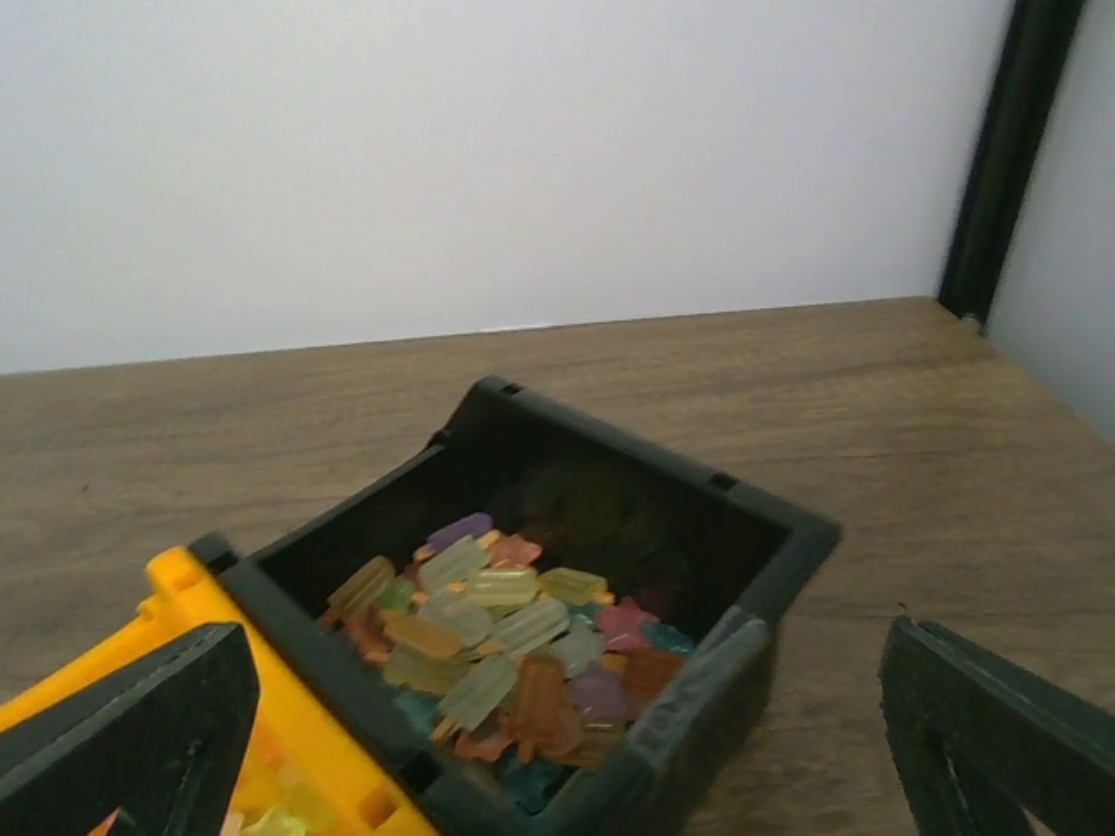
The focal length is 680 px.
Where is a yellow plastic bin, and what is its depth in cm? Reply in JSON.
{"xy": [304, 765], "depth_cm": 13.5}
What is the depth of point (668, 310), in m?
0.518
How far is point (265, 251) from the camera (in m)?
0.481
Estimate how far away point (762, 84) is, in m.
0.432
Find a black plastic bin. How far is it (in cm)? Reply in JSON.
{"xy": [750, 547], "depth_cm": 19.5}
